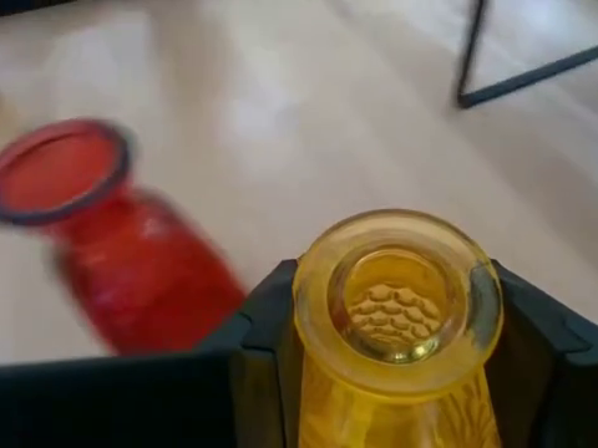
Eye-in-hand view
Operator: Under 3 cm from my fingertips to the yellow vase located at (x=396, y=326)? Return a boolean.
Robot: true
